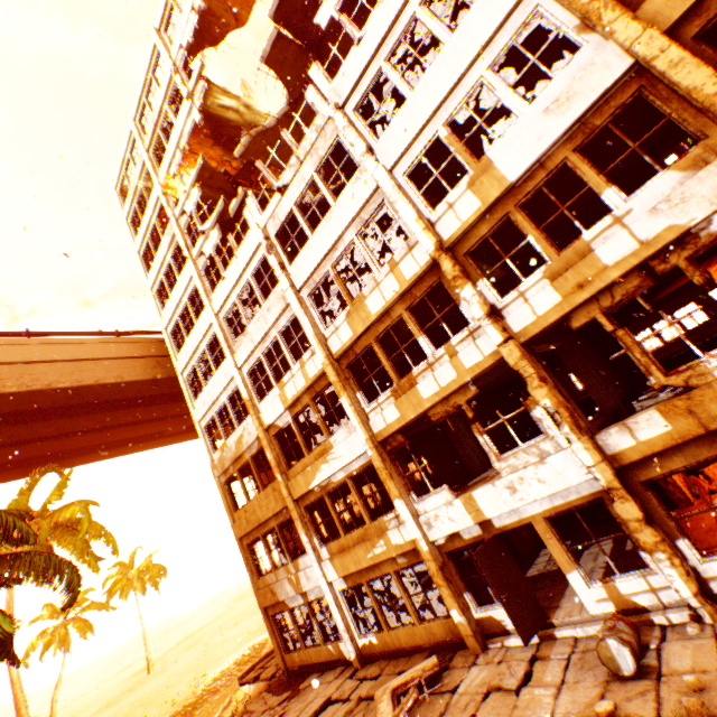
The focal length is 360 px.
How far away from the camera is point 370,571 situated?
11461 mm

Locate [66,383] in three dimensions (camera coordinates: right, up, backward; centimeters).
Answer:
(-1516, -131, -1862)

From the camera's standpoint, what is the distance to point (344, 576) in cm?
1223

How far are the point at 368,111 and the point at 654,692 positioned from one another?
15.3 metres

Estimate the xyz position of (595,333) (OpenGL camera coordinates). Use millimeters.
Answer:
(10183, 1083, -15406)

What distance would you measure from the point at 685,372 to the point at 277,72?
1680 cm

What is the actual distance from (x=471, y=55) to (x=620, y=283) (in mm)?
6285

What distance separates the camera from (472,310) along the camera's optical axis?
8.50 m

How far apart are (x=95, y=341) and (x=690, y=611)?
25.8 meters

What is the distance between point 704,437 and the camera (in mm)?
6238

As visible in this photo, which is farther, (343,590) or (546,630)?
(343,590)

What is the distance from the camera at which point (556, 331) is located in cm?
1073

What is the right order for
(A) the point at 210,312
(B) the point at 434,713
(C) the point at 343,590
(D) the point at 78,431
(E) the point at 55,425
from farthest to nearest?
(D) the point at 78,431
(E) the point at 55,425
(A) the point at 210,312
(C) the point at 343,590
(B) the point at 434,713

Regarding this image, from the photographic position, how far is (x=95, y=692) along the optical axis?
45.0m

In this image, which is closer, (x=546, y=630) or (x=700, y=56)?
(x=700, y=56)

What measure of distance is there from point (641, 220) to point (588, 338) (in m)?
9.98

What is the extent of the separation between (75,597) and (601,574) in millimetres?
14721

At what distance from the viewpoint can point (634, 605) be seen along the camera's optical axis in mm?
7016

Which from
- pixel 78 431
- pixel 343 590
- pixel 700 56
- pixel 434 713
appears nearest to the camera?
pixel 700 56

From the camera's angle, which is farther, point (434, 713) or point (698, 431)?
point (434, 713)

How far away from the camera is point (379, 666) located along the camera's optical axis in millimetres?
10914

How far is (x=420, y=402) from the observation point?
9750 mm

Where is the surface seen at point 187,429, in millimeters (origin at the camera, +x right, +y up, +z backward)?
(-14937, -6220, -31344)
